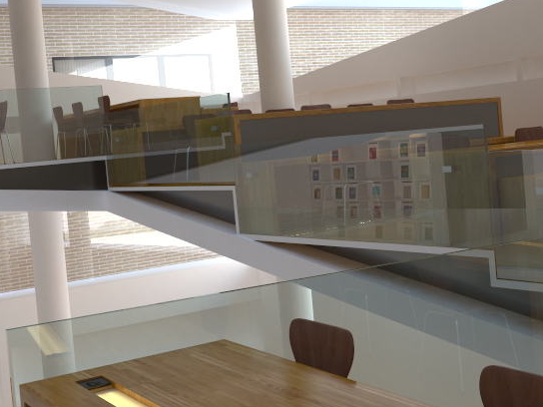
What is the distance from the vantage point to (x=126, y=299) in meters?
14.6

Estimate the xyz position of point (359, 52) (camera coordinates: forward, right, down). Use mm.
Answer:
(12663, 1278, -2186)

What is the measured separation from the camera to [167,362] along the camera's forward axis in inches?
121

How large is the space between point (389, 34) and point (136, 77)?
15.8ft

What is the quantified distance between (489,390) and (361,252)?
14.4 ft

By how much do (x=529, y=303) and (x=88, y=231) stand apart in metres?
11.2

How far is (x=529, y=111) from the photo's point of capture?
9844 mm

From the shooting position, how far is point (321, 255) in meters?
6.96

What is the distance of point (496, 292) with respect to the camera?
3.97 m

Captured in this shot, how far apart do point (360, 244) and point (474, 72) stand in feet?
17.2

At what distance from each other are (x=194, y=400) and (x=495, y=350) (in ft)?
6.07

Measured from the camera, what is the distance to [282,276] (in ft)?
23.4

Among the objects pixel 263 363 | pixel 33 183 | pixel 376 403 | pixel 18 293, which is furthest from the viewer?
pixel 18 293

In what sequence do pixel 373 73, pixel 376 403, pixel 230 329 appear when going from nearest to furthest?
pixel 376 403
pixel 230 329
pixel 373 73

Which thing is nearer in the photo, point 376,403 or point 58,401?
point 376,403

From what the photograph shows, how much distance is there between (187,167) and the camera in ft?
27.2

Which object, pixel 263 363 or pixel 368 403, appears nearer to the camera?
pixel 368 403

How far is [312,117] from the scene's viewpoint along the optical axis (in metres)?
8.02

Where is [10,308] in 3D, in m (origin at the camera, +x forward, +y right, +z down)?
(13.68, -3.93, 1.58)

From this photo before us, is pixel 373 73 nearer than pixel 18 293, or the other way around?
pixel 373 73

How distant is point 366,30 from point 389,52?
75cm

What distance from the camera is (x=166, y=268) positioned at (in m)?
15.2

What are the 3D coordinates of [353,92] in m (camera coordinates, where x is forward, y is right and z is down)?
(13.07, 1.23, -1.66)
